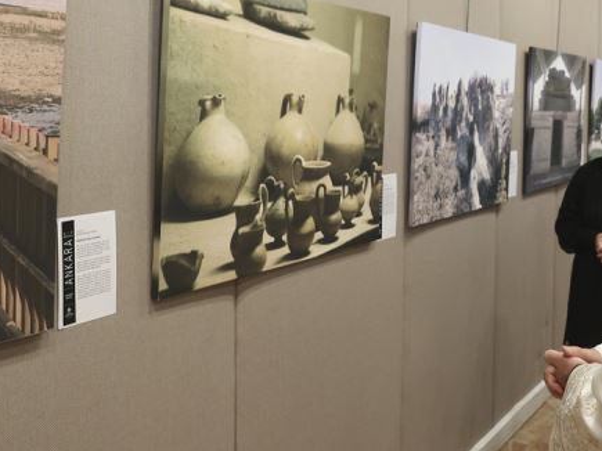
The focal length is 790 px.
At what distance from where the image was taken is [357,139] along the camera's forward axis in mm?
2804

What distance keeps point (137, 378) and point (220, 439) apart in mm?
431

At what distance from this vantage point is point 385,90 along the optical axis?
9.77ft

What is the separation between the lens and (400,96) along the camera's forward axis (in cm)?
319

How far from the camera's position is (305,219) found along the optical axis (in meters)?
2.58

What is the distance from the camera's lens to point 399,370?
11.1ft

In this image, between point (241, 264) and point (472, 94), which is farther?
point (472, 94)

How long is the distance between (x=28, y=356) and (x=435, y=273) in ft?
7.40

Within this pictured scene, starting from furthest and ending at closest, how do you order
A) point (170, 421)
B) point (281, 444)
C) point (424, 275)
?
point (424, 275) > point (281, 444) > point (170, 421)

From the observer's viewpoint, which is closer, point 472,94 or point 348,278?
point 348,278

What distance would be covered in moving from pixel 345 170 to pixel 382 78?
43 cm

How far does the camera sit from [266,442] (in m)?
2.57

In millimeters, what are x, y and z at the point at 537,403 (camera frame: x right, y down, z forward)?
(1587, 1188, 5314)

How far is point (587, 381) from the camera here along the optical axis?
1.68 m

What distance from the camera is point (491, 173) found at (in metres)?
4.11

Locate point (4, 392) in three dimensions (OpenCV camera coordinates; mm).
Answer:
(-622, 349, 1701)

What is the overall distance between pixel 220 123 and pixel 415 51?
52.4 inches

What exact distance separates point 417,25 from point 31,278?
6.85ft

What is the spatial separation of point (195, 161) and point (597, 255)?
2549 millimetres

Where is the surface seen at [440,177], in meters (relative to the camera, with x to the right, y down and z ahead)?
(0.63, -0.22, 3.52)

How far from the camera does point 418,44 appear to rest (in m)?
3.19

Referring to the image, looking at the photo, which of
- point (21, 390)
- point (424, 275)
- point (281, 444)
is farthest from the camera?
point (424, 275)
